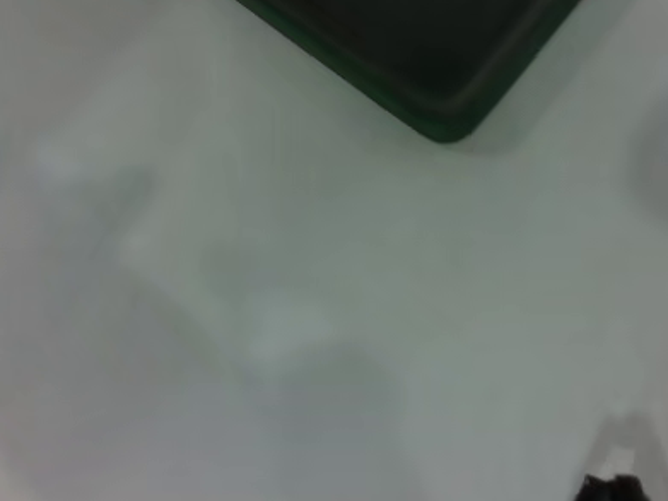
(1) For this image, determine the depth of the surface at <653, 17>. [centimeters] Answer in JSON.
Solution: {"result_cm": 23.7}
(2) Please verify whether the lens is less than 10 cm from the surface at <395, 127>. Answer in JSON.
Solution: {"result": false}
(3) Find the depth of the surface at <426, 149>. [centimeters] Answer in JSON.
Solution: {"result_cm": 23.8}
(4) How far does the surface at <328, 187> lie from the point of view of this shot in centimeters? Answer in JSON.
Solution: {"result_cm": 23.9}
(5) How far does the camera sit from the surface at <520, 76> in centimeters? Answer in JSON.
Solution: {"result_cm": 23.8}
